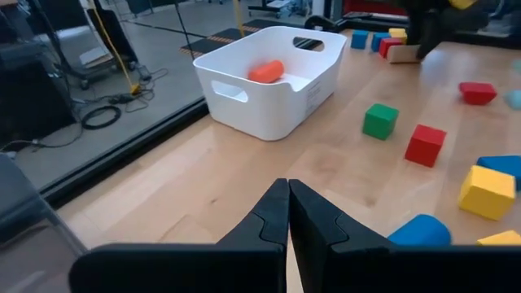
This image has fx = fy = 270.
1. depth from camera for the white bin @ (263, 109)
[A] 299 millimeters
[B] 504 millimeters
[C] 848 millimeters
[A]
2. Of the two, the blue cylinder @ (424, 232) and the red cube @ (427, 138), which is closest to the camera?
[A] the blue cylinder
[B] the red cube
[A]
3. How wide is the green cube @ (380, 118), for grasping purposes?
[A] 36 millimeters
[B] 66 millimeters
[A]
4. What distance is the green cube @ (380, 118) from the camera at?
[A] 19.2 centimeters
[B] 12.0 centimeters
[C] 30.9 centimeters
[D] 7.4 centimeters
[C]
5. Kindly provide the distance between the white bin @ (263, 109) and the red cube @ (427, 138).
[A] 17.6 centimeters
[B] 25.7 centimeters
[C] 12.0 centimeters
[A]
